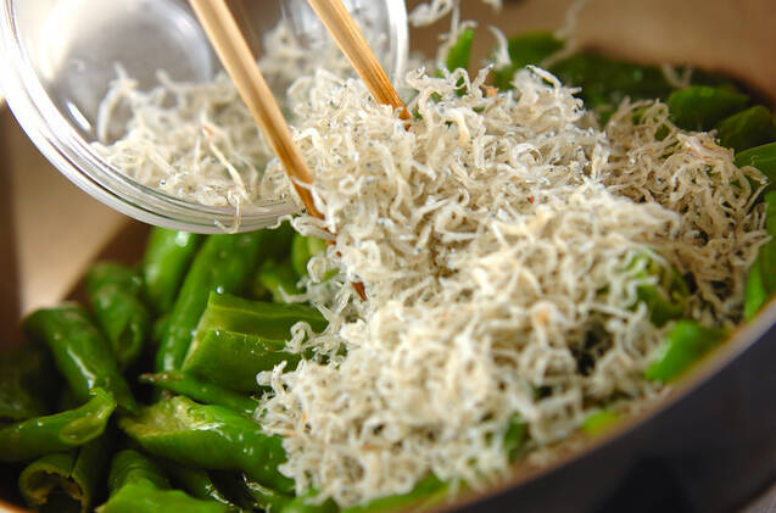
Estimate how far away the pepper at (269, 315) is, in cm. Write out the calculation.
Opposite edges: (199, 320), (326, 321)
Physical size ≈ 3.4 cm
Apparent size = sqrt((326 - 199)^2 + (321 - 320)^2) = 127 px
Focal length ≈ 2510 px
Distance = focal length * physical size / apparent size = 2510 * 3.4 / 127 = 67.2 cm
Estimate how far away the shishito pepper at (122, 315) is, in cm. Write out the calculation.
Opposite edges: (95, 264), (138, 358)
Physical size ≈ 2.9 cm
Apparent size = sqrt((138 - 95)^2 + (358 - 264)^2) = 103 px
Distance = focal length * physical size / apparent size = 2510 * 2.9 / 103 = 70.7 cm
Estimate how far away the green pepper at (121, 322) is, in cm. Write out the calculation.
Opposite edges: (96, 263), (138, 358)
Physical size ≈ 2.8 cm
Apparent size = sqrt((138 - 96)^2 + (358 - 263)^2) = 104 px
Distance = focal length * physical size / apparent size = 2510 * 2.8 / 104 = 67.6 cm
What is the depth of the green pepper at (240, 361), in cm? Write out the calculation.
Opposite edges: (193, 348), (293, 369)
Physical size ≈ 2.7 cm
Apparent size = sqrt((293 - 193)^2 + (369 - 348)^2) = 102 px
Distance = focal length * physical size / apparent size = 2510 * 2.7 / 102 = 66.4 cm
